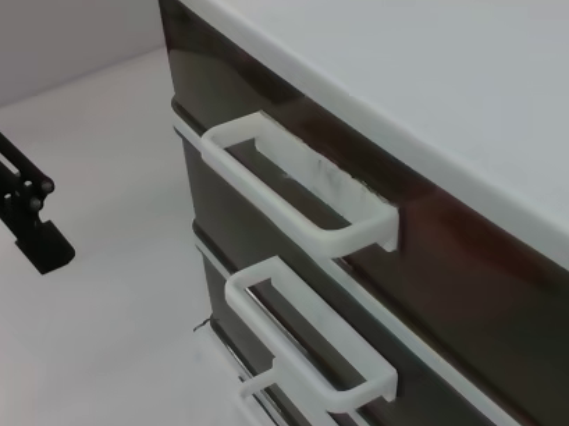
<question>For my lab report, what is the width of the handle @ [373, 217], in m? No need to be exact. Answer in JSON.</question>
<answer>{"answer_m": 0.04}</answer>
